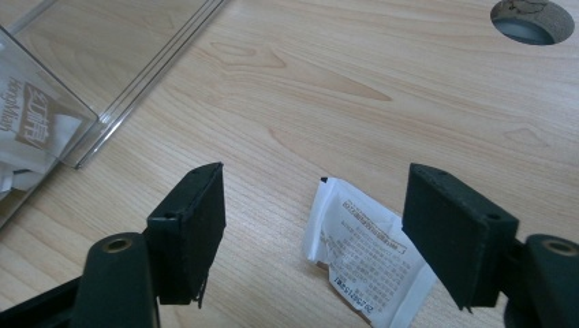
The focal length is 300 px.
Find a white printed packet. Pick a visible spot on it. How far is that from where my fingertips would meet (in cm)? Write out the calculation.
Where the fingertips would meet: at (312, 181), depth ≈ 11.2 cm
White printed packet: at (383, 276), depth ≈ 12.9 cm
Ahead = object depth - fingertip depth = 12.9 - 11.2 = 1.7 cm
Right of the fingertips ≈ 3.2 cm
Down from the fingertips ≈ 4.3 cm
Distance = √(ahead² + right² + down²) = √(1.7² + 3.2² + 4.3²) = 5.6 cm
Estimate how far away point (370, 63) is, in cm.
19.2
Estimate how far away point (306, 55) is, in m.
0.201
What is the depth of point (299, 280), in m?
0.136
